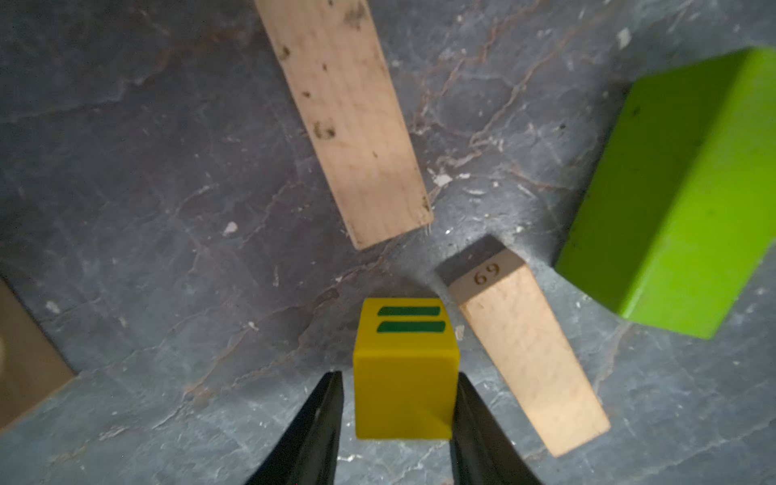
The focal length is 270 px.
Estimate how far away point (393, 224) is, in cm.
7.6
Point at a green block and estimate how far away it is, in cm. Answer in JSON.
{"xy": [672, 235], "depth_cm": 6.4}
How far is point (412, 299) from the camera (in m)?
0.10
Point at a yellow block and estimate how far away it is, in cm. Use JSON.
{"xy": [405, 356], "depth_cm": 7.1}
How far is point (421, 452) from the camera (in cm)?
11.8
